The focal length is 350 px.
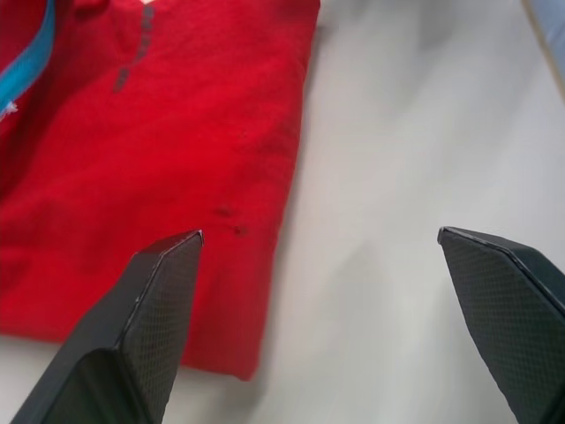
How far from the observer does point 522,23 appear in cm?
18.8

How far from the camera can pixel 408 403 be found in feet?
0.35

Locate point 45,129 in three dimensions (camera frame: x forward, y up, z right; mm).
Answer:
(156, 37, -108)

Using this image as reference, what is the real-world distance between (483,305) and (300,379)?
0.06 metres

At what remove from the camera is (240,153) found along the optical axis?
13.8 centimetres

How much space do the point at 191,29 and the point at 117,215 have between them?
112 millimetres

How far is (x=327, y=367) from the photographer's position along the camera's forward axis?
0.12 metres

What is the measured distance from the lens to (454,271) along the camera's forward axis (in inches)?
3.80

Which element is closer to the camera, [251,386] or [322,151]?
[251,386]

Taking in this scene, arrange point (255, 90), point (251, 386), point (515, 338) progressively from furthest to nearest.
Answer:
point (255, 90) → point (251, 386) → point (515, 338)

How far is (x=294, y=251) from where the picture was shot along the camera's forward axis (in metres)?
0.14

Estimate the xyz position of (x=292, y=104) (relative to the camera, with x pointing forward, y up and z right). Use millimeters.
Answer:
(154, 47, 5)

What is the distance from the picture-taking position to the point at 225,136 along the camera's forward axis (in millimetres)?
145

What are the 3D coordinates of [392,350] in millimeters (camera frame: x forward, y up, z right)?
(115, -47, 37)

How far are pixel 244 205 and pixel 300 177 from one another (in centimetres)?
4.5

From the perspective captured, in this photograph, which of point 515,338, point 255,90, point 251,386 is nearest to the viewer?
point 515,338

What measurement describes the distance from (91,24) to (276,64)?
0.11 meters

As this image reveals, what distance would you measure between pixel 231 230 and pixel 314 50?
0.439 ft

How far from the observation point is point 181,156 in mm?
142

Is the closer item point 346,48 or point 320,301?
point 320,301

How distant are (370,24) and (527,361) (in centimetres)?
19.3

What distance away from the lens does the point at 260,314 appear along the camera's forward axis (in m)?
0.10
